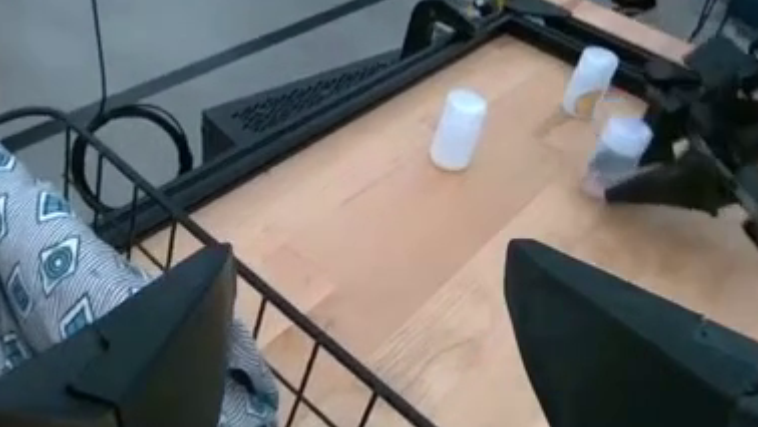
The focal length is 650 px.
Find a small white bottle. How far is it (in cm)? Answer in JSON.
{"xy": [598, 61], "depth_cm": 58.6}
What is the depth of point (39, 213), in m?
0.243
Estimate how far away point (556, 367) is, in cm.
8.9
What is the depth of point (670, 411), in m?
0.066
